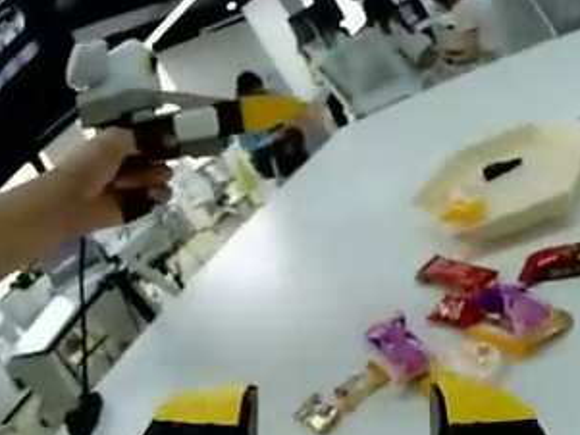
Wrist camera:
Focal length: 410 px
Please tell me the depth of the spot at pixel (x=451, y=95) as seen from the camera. about 89.6 cm
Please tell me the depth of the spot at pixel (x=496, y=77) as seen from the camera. about 81.0 cm
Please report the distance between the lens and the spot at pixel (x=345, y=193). about 71.9 cm
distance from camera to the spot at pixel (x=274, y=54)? about 522.8 cm
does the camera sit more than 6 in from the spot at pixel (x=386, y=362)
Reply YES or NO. YES
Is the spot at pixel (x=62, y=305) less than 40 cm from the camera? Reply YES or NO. NO
